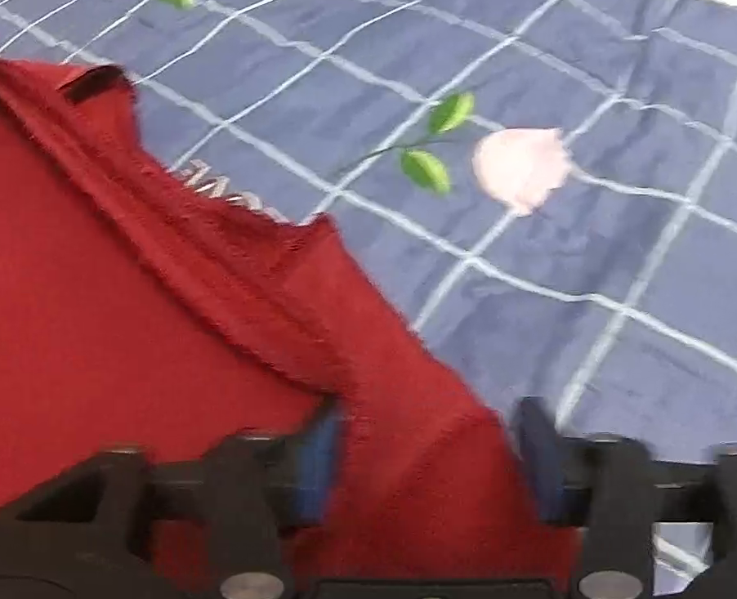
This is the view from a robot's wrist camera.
Let me know the depth of pixel <681, 532>. Say it as you would aloud. sixteen centimetres
Let me know the depth of pixel <256, 551>. Say it as you would aloud. seven centimetres
Let me know the depth of pixel <413, 136>. Say it as you would aloud. twenty-eight centimetres
Let me know the depth of pixel <404, 130>. Say it as you would aloud. twenty-eight centimetres
